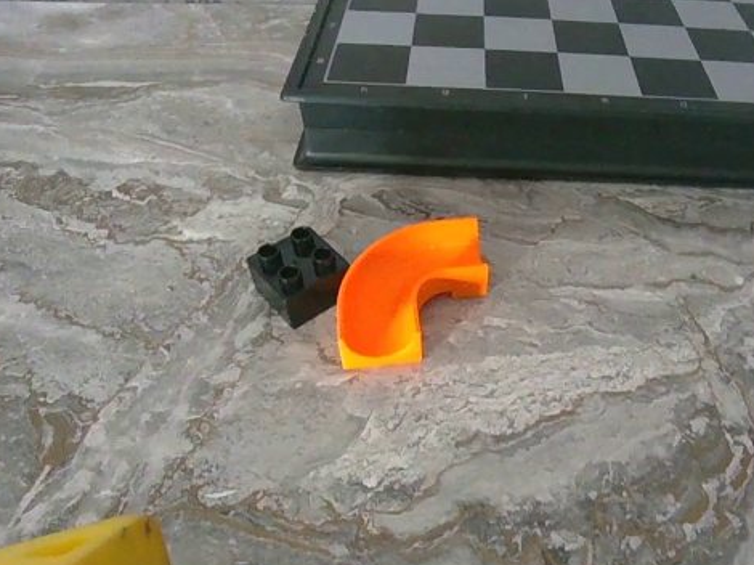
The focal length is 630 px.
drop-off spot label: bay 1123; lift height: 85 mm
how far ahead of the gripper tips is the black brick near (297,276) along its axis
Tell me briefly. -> About 16.4 centimetres along the axis.
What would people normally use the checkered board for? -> Playing chess or checkers
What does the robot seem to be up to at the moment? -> Possibly getting ready to pick up a toy piece
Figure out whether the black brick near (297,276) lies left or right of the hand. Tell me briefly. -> Should be left.
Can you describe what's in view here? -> A black toy brick with four studs and a curved orange plastic piece sit close together on a grey, marble-patterned surface. Behind them is part of a chessboard with dark and light grey squares and a thick dark frame. A bit of something yellow pokes in at the bottom left corner.
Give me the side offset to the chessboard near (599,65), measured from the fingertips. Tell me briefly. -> Maybe 6.8 centimetres to the right.
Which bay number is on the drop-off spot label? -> Bay 1123
